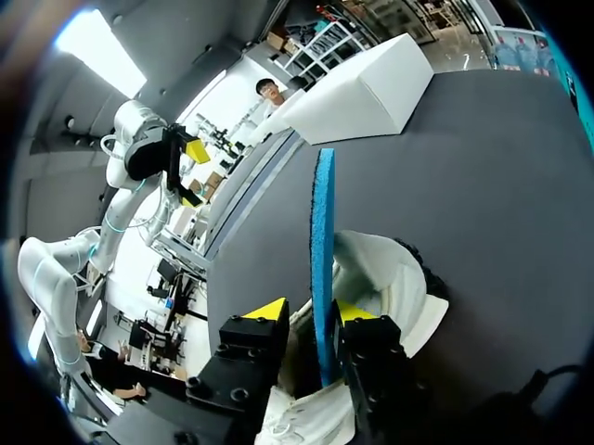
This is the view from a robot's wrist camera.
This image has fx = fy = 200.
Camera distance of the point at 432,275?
approx. 16.5cm

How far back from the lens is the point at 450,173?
approx. 20.1cm

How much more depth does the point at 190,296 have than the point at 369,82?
approx. 362.1cm

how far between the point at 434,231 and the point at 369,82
approx. 26.1cm

